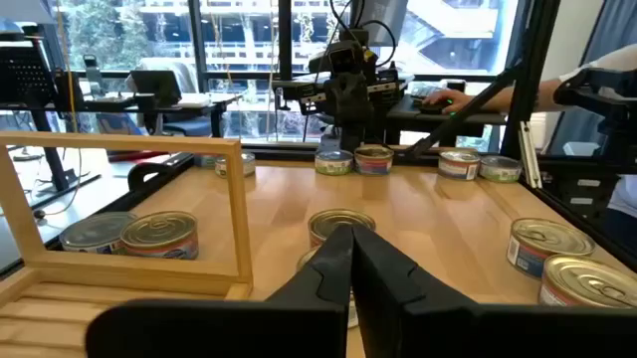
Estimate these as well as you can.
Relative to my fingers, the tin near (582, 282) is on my right.
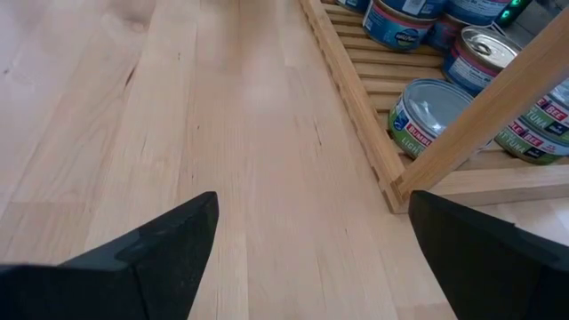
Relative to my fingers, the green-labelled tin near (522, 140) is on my right.
